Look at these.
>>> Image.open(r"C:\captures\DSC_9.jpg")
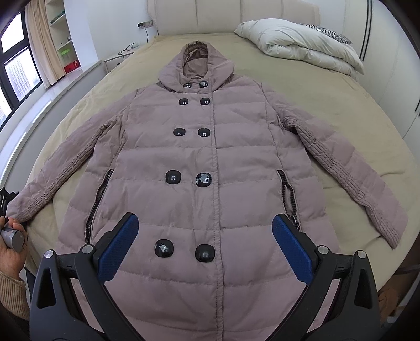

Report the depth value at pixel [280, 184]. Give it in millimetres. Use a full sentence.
Pixel [280, 184] appears at a camera distance of 252 mm.
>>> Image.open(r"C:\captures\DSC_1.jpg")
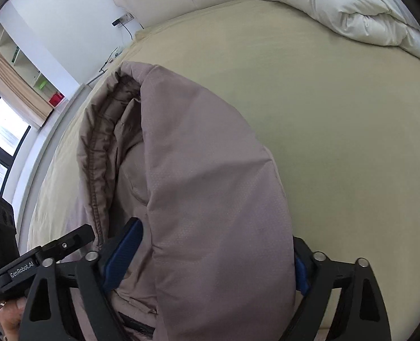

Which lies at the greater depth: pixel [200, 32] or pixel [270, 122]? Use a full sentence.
As for pixel [200, 32] and pixel [270, 122], the farther away is pixel [200, 32].
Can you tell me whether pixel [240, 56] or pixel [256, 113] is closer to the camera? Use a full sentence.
Of pixel [240, 56] and pixel [256, 113], the camera is closer to pixel [256, 113].
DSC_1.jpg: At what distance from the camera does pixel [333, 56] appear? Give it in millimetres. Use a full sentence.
The distance from the camera to pixel [333, 56] comes out to 274 mm.
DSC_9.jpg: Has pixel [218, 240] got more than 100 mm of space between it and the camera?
yes
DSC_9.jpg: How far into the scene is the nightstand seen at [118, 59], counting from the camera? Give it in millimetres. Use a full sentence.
The distance between the lens and the nightstand seen at [118, 59] is 1369 mm.
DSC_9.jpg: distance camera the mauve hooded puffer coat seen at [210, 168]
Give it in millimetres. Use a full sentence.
The picture puts the mauve hooded puffer coat seen at [210, 168] at a depth of 277 mm.
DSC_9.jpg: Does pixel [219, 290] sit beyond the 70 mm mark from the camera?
yes
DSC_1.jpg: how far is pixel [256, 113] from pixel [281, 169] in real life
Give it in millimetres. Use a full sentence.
Pixel [281, 169] and pixel [256, 113] sit about 106 mm from each other.
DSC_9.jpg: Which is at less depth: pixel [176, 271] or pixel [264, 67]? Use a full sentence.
When pixel [176, 271] and pixel [264, 67] are compared by distance to the camera, the closer is pixel [176, 271].
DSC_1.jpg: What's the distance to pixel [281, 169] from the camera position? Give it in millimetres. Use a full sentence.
As far as I can tell, pixel [281, 169] is 206 mm from the camera.
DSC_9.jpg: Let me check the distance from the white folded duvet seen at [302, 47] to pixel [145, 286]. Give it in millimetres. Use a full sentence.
The white folded duvet seen at [302, 47] and pixel [145, 286] sit about 1244 mm from each other.
